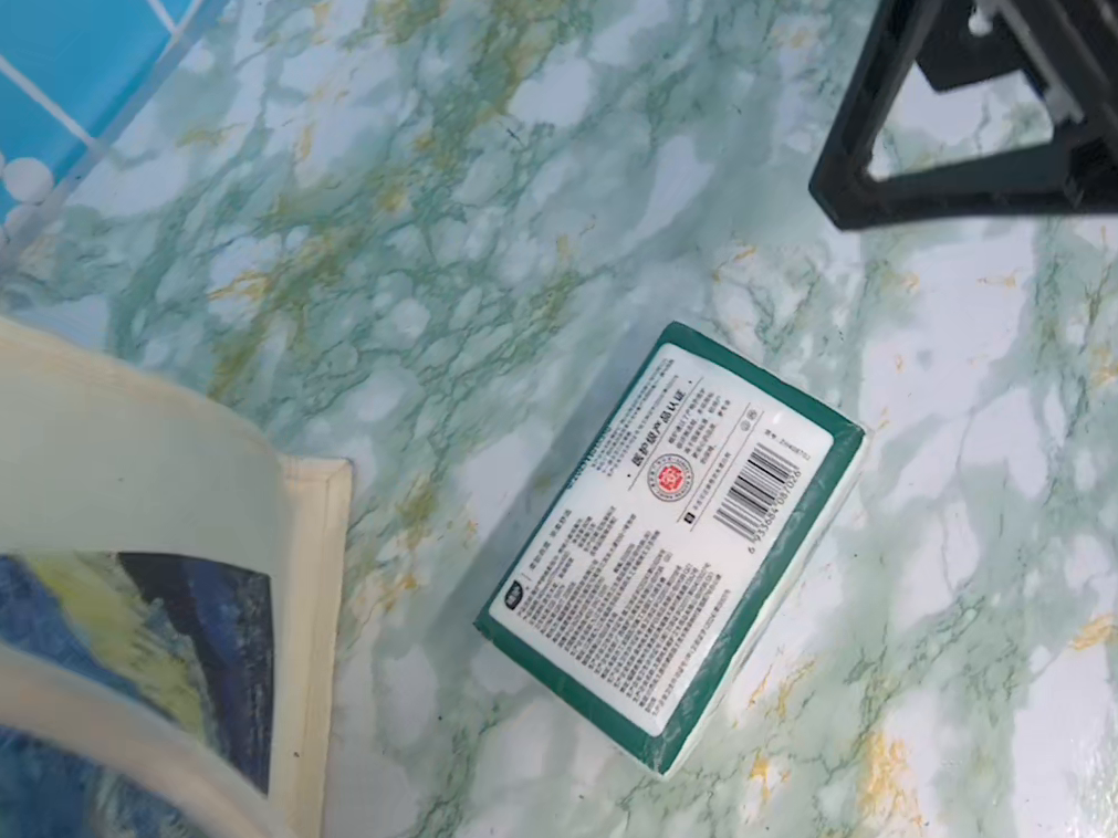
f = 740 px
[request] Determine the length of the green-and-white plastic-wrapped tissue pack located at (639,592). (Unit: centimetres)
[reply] roughly 13.5cm
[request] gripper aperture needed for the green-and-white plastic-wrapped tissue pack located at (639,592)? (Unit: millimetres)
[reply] roughly 88mm
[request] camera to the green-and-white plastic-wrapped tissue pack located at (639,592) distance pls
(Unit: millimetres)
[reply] roughly 269mm
